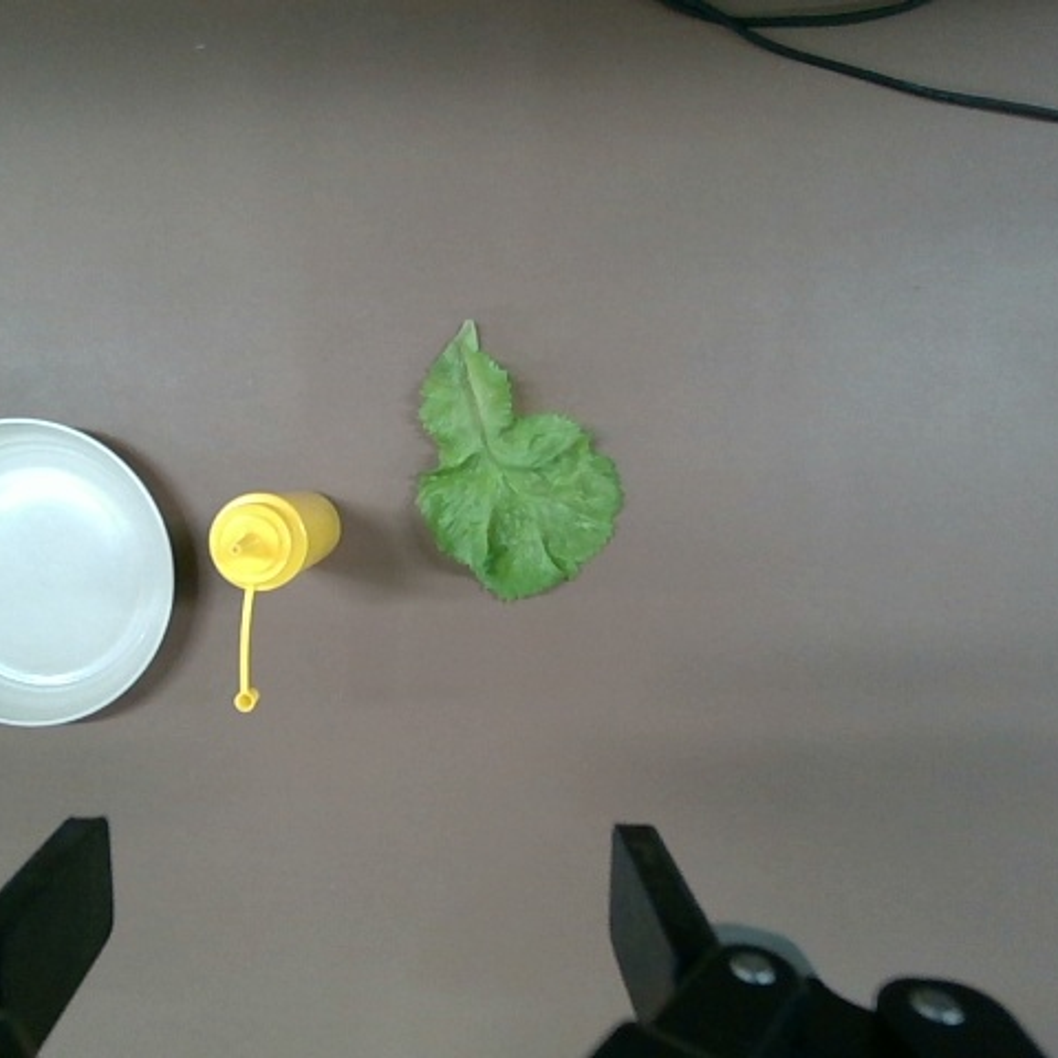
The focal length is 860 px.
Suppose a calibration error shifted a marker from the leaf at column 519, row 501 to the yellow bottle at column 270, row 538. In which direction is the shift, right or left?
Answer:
left
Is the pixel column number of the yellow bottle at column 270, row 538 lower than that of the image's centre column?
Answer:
yes
